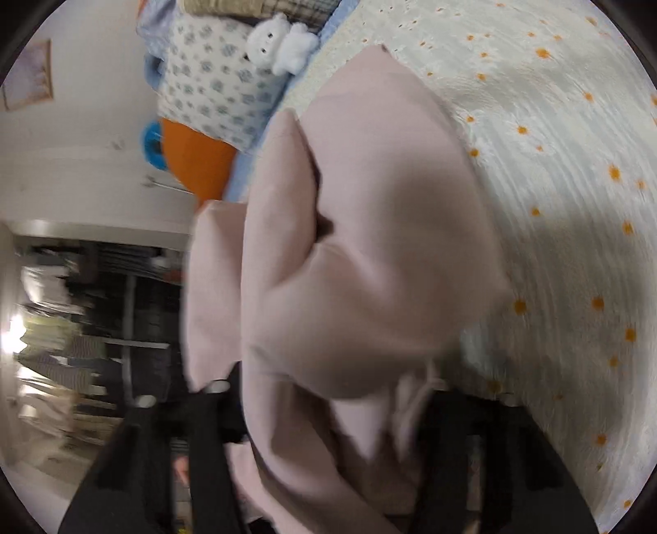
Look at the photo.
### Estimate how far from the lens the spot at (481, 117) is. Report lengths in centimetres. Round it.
Approximately 7 centimetres.

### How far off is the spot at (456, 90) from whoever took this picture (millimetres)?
Approximately 74 millimetres.

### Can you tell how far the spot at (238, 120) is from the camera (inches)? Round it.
Approximately 22 inches.

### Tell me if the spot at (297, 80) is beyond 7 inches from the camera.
Yes.

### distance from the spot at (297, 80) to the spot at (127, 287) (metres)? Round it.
Approximately 2.97 metres.

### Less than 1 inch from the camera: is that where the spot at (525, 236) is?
No.

